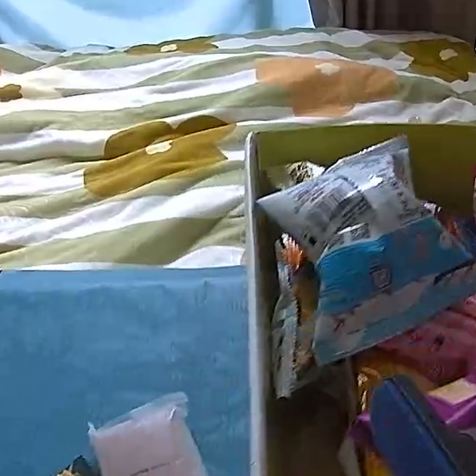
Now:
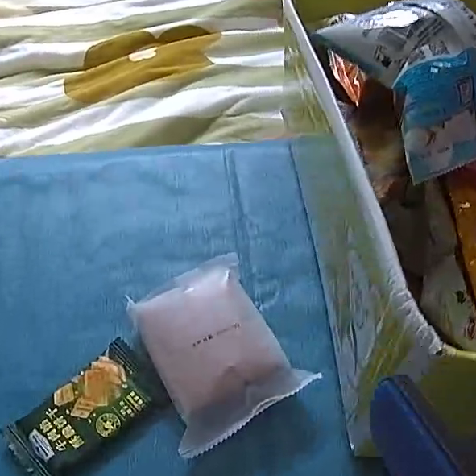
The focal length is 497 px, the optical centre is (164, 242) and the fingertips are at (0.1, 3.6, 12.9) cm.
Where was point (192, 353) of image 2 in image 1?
out of view
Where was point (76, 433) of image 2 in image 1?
out of view
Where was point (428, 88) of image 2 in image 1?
[340, 277]
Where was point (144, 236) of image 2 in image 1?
[118, 361]
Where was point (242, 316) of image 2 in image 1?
[178, 453]
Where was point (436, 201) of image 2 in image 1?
[350, 373]
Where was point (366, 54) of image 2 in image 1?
[296, 231]
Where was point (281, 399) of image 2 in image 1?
out of view
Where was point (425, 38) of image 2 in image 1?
[350, 218]
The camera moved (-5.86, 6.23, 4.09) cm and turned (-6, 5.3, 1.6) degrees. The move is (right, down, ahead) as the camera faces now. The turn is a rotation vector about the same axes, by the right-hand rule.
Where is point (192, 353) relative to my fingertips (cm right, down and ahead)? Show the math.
In image 1: out of view, so can't triangulate
Estimated depth ≈ 25.6 cm
Right of the camera = (x - centre x) × depth / focal length = (192 - 164) × 25.6 / 497 = 1.4 cm
Down from the camera = (y - centre y) × depth / focal length = (353 - 242) × 25.6 / 497 = 5.7 cm
Offset = (right, down, depth) - fingertips = (1.4, 5.7, 25.6) - (0.1, 3.6, 12.9) = (1.3, 2.1, 12.7) cm
Between the fingers? no
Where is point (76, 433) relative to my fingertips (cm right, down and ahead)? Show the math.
In image 1: out of view, so can't triangulate
Estimated depth ≈ 25.6 cm
Right of the camera ≈ -4.9 cm
Down from the camera ≈ 10.5 cm
Offset = (right, down, depth) - fingertips = (-4.9, 10.5, 25.6) - (0.1, 3.6, 12.9) = (-5.0, 6.9, 12.7) cm
Between the fingers? no
